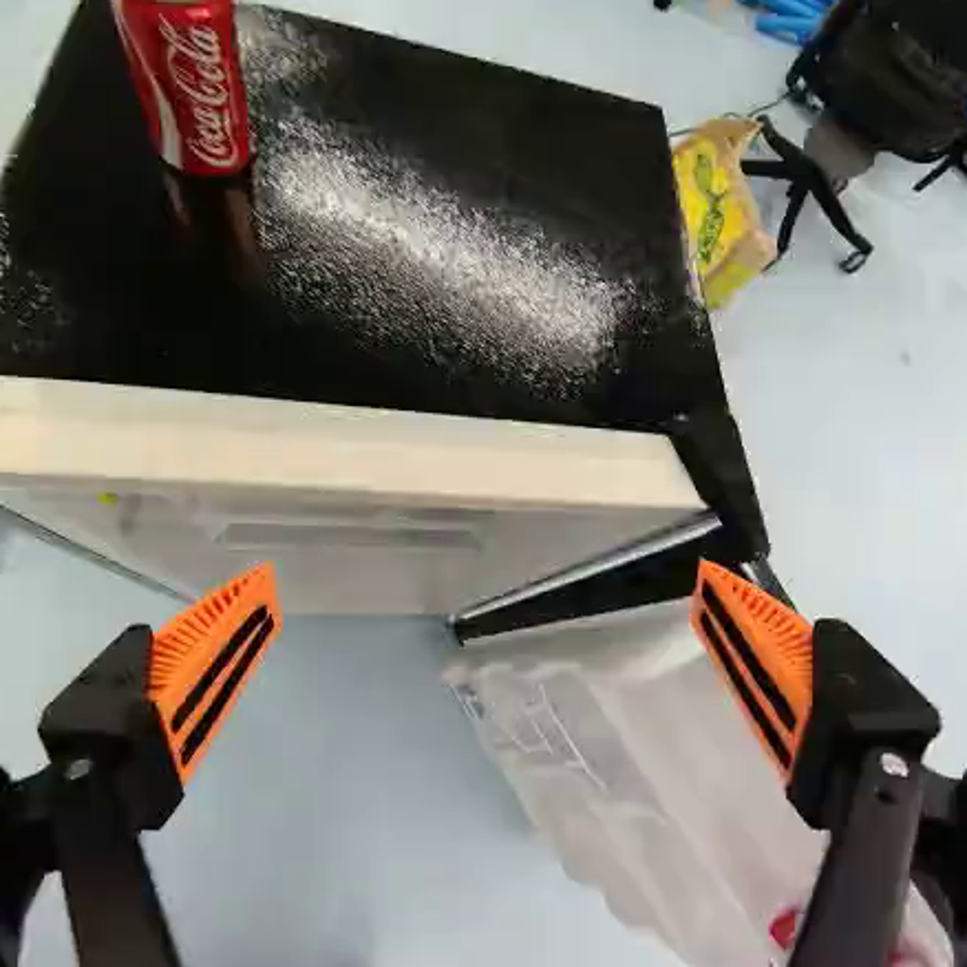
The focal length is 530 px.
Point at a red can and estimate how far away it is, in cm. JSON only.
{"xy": [173, 1], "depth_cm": 24.9}
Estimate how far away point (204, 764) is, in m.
0.856
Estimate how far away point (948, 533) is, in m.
1.511
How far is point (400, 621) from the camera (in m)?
1.023
